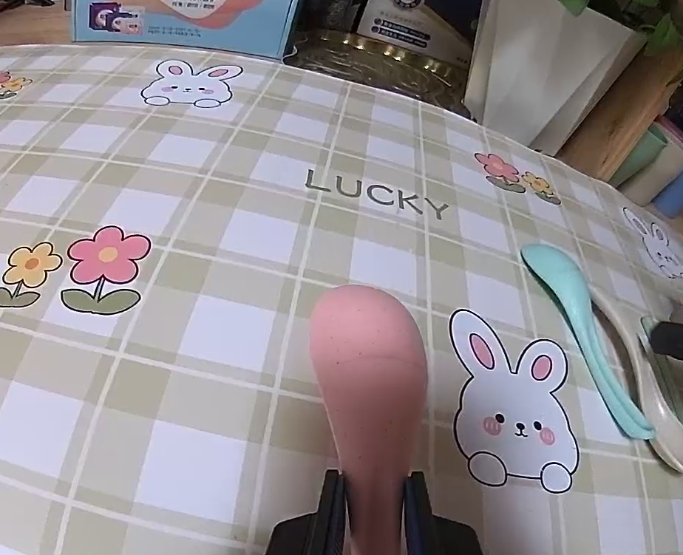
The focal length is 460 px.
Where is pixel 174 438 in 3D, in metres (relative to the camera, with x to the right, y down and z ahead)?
(-0.061, 0.055, 0.148)

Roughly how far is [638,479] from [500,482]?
0.094 meters

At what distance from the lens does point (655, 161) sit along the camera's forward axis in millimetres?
453

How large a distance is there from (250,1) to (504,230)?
0.360m

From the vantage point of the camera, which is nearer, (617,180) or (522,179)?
(522,179)

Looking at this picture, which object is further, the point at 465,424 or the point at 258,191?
the point at 258,191

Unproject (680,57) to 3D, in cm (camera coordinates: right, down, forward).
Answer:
(28.0, -21.1, 27.9)

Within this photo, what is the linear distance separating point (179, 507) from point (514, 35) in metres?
0.445

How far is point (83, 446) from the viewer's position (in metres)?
0.136

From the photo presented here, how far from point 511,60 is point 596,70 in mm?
83

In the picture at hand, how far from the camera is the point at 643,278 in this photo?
32.6 cm

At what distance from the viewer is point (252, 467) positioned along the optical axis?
148 mm

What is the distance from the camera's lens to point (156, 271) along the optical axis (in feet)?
0.646

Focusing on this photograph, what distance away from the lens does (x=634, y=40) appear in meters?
0.313

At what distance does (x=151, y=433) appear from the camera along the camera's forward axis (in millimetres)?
147

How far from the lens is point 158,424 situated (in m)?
0.150

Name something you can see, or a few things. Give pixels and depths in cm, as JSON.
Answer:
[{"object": "pink spoon", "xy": [371, 392], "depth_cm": 12.4}, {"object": "tablecloth", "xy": [79, 186], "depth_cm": 22.3}]

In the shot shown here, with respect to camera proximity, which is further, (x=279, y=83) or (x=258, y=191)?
(x=279, y=83)
